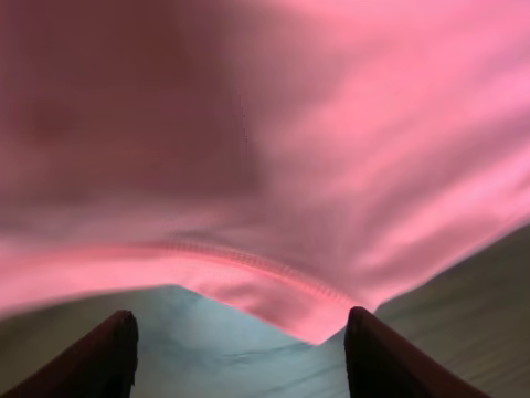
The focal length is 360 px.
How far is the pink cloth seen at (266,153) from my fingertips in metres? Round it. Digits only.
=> 0.07
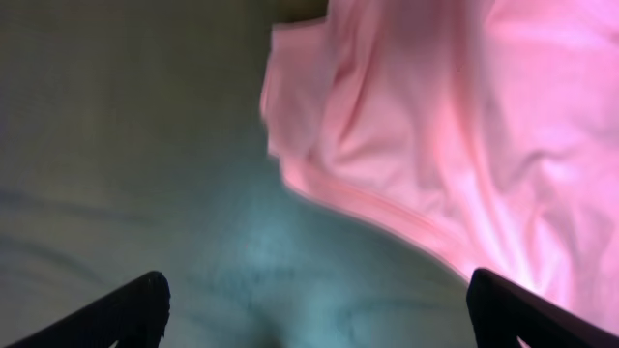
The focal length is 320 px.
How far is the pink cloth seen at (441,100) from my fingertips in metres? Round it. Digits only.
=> 0.19
